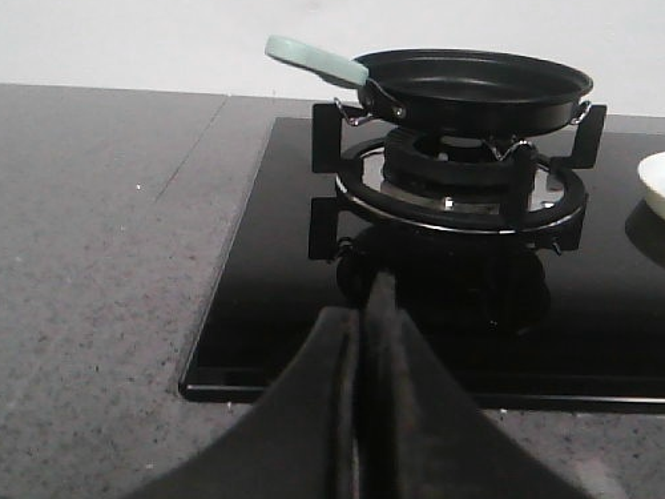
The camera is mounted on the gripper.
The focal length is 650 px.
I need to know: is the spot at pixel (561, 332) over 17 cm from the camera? Yes
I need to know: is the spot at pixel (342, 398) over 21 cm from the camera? No
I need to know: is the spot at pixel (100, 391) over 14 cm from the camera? Yes
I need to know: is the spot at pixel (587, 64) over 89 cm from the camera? No
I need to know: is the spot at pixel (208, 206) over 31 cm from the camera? Yes
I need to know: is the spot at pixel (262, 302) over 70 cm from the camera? No
